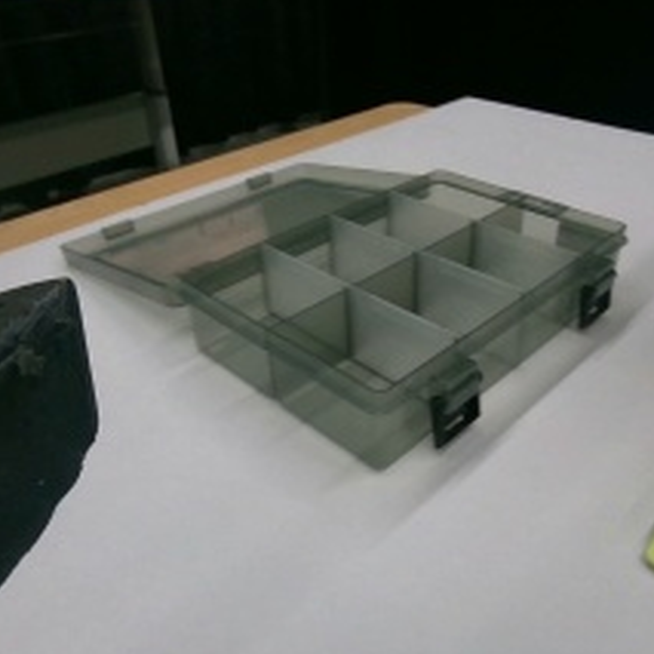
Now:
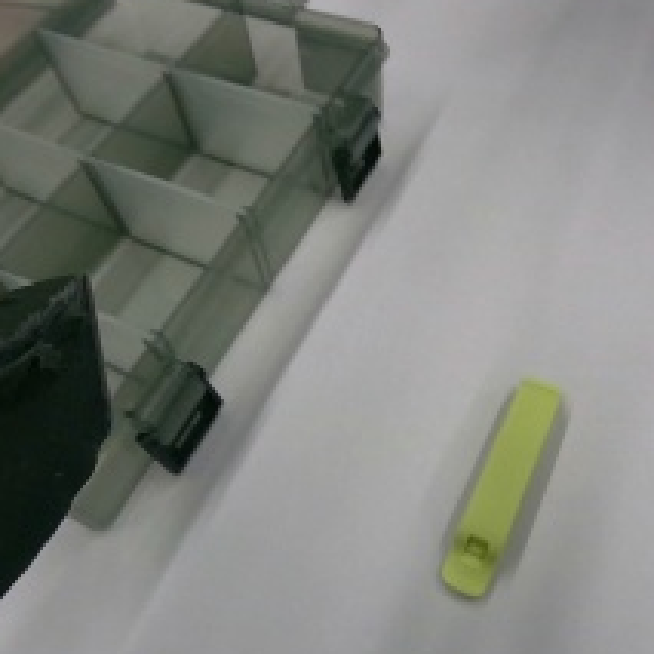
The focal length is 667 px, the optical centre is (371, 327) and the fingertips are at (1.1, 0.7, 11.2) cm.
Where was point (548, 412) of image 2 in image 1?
out of view
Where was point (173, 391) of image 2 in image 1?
[463, 376]
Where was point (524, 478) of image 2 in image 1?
out of view
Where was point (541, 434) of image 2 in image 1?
out of view
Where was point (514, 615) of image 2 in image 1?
out of view
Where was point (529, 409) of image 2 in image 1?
out of view
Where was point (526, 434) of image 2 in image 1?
out of view
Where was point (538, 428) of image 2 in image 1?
out of view
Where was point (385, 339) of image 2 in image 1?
[604, 411]
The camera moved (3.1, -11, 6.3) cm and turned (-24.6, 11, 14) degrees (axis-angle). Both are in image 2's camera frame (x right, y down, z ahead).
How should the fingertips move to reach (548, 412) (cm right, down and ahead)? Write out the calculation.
In image 1: out of view, so can't triangulate
Depth: about 19.6 cm
Right of the camera = (x - centre x) * depth / focal length = (548 - 371) * 19.6 / 667 = 5.2 cm
Down from the camera = (y - centre y) * depth / focal length = (412 - 327) * 19.6 / 667 = 2.5 cm
From the fingertips = (right, down, depth) - fingertips = (5.2, 2.5, 19.6) - (1.1, 0.7, 11.2) = (4.1, 1.8, 8.4) cm
Would closing now pinch that exact spot? no
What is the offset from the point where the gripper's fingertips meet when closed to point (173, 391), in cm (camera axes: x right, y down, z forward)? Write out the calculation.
In image 1: (463, 376)
Lens distortion: small
Without the rotation = (463, 376) rotated by (24.6, -11, -14) degrees = (308, 72)
Shift in y = 72 - 391 = -319 px
Pixels from centre = 72 - 327 = -255 px
Depth = (focal length * move down - pixels from centre * move ahead) / shift = (667 * (-11) - (-255) * 6.3) / (-319) = (-7337 - (-1606.5)) / (-319) = -5730.5 / (-319) = 18.0 cm
Right of the camera = (x - centre x) * depth / focal length = (173 - 371) * 18.0 / 667 = -5.3 cm
Down from the camera = (y - centre y) * depth / focal length = (391 - 327) * 18.0 / 667 = 1.7 cm
From the fingertips = (right, down, depth) - fingertips = (-5.3, 1.7, 18.0) - (1.1, 0.7, 11.2) = (-6.4, 1.0, 6.8) cm
Would closing now pinch that exact spot? no
